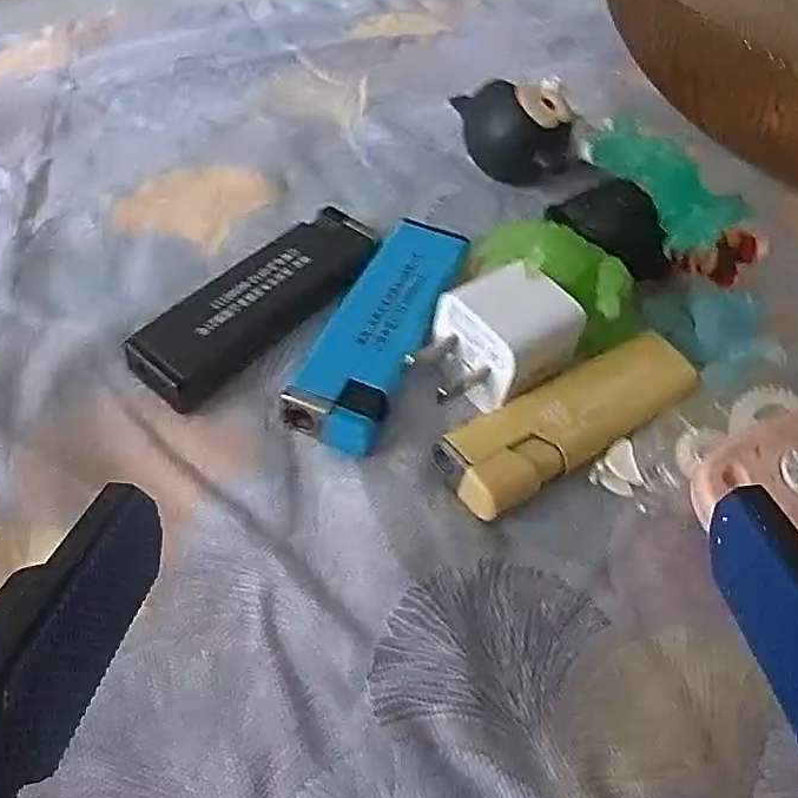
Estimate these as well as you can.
Q: If the black lighter at (249, 311) were turned to face toward the white charger plug, which way would it face in the image, left or right?
A: right
Q: If this photo were mirrored top-to-bottom, would the black lighter at (249, 311) appear on the right or left of the blue lighter at (373, 335)?
A: left
Q: If this image were split down the middle into two tiles, which tile would lack the yellow lighter at (567, 423), left or right?
A: left
Q: Asked to hand over the right-hand one of the two as seen in the picture, which would you give, the blue lighter at (373, 335) or the white charger plug?
A: the white charger plug
Q: Which side should I shove the yellow lighter at (567, 423) from, right or left, so it slides out of the frame across the closer side edge?
A: left
